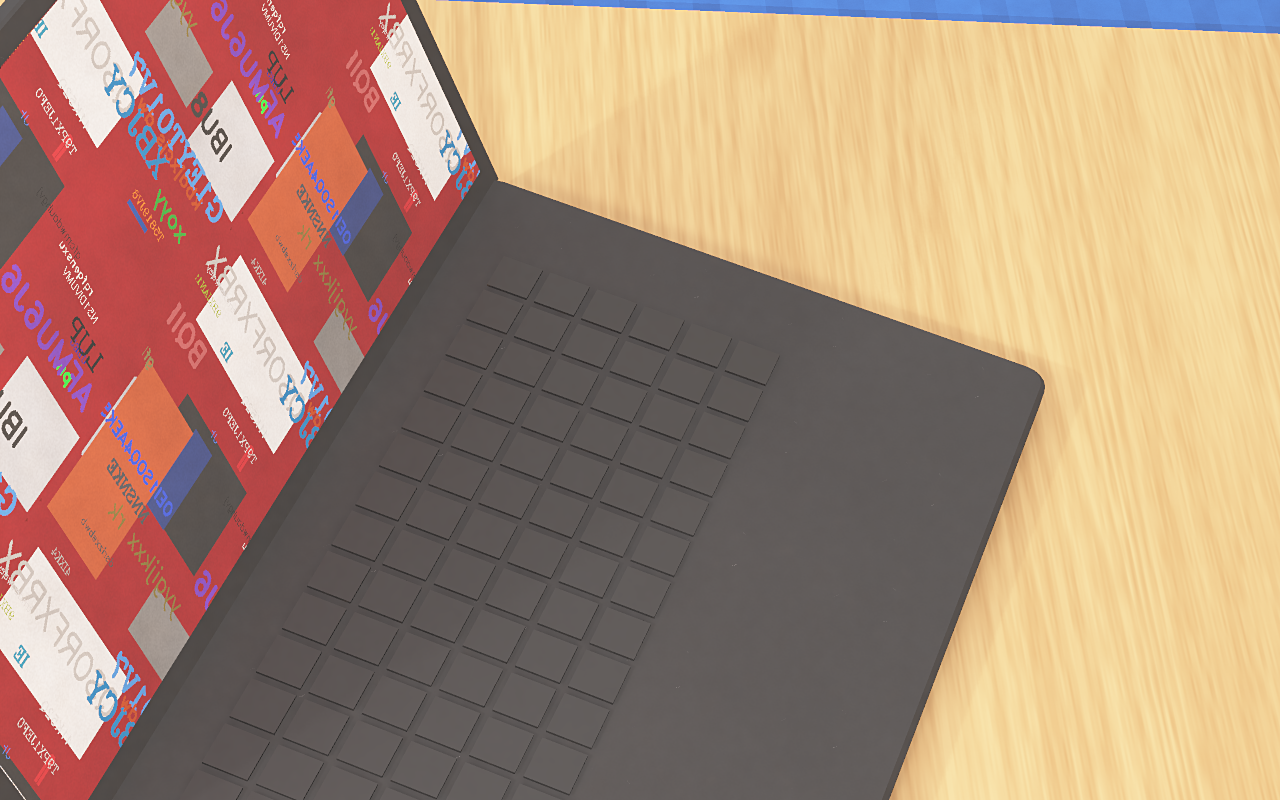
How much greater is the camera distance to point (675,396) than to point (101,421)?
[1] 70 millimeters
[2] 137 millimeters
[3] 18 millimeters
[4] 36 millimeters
2
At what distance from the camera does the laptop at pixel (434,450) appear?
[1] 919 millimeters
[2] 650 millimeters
1
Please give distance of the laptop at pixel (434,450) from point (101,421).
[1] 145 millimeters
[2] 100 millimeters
1
